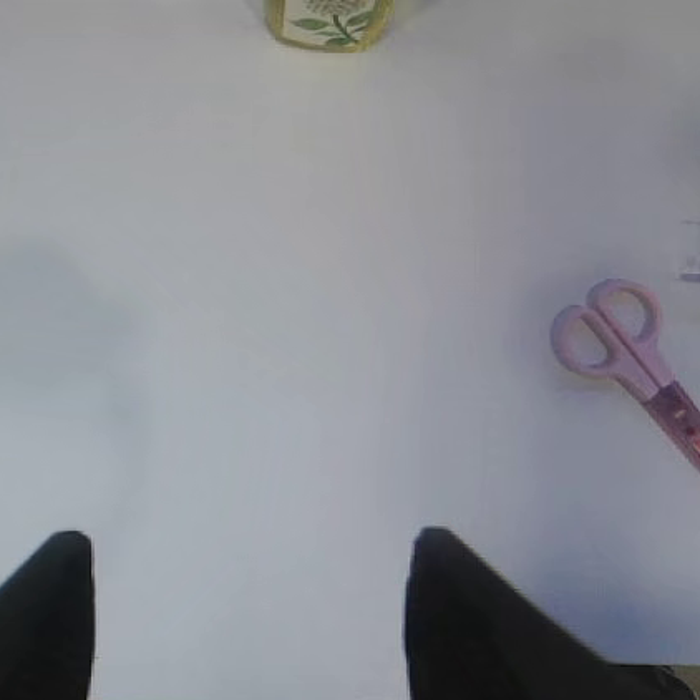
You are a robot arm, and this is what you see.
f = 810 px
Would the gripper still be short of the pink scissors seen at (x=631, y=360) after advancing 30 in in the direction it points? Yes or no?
no
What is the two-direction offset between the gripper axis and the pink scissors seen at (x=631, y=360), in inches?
right 7.2; down 2.4
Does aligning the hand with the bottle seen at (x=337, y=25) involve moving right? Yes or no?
yes
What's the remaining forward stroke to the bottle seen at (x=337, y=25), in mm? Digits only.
308
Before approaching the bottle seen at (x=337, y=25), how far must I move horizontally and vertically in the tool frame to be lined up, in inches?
right 1.7; up 3.4
